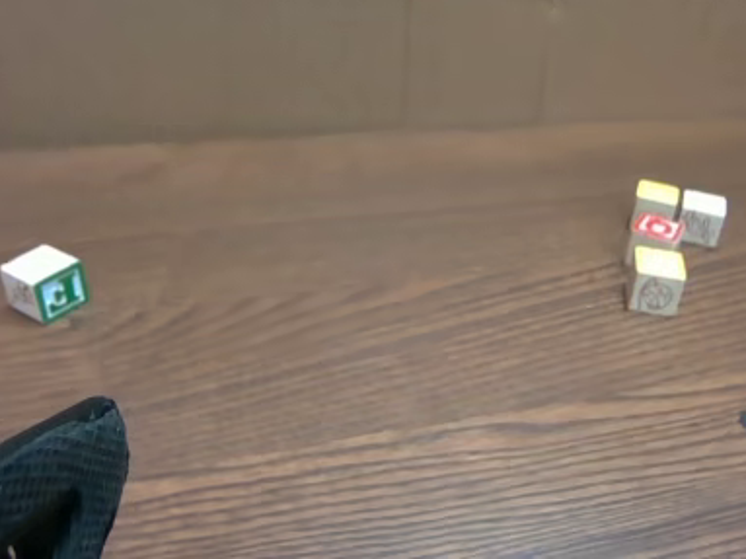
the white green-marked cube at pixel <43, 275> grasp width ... 4.5 cm
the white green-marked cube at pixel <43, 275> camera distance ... 34.6 cm
